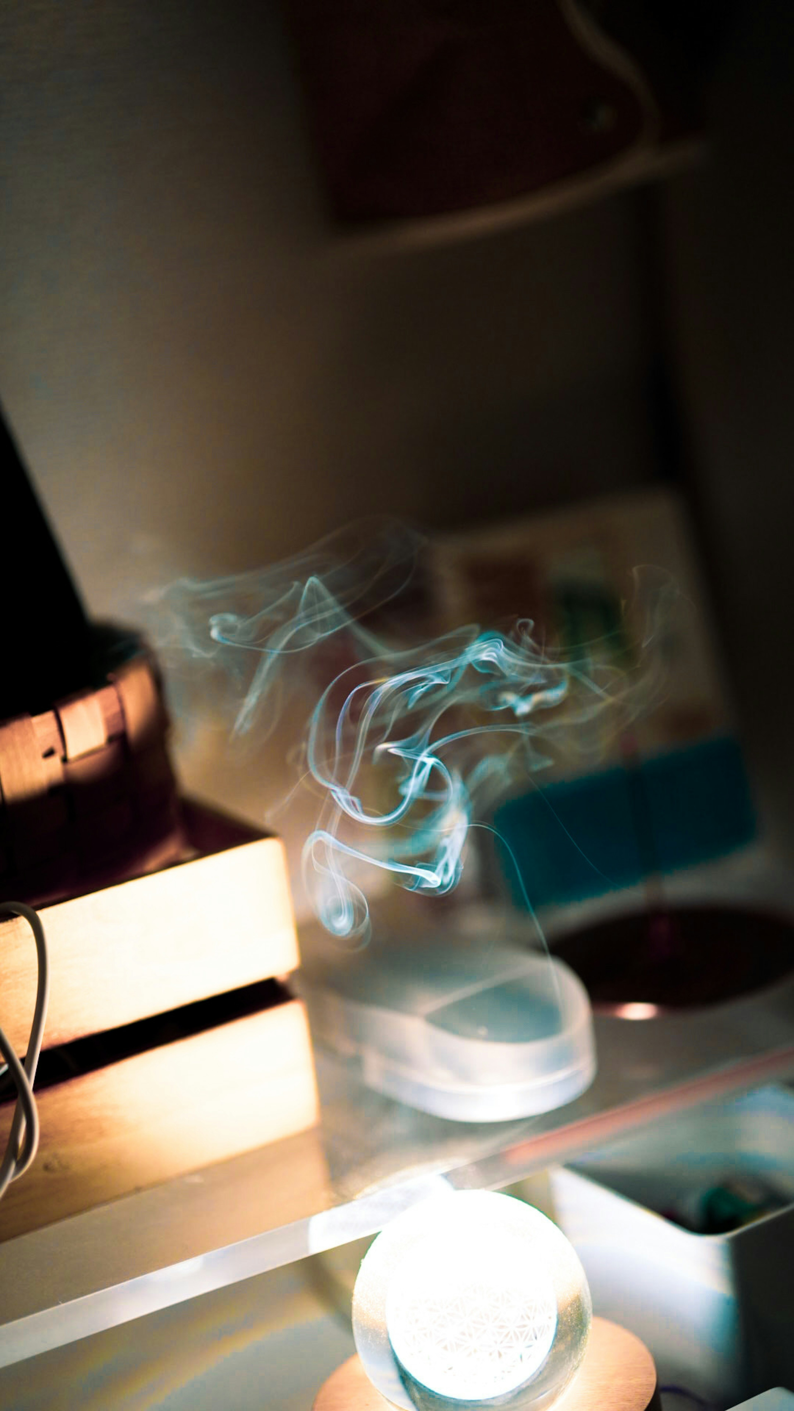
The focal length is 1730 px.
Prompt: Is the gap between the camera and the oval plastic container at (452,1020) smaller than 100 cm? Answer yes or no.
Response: Yes.

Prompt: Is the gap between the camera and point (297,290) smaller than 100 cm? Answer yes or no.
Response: Yes.

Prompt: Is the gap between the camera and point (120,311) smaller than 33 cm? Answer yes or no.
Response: No.

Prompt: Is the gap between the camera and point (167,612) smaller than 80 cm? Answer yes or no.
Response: Yes.

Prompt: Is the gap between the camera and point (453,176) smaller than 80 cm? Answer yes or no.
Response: Yes.

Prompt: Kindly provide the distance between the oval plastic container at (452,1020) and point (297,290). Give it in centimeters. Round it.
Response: Roughly 27 cm.

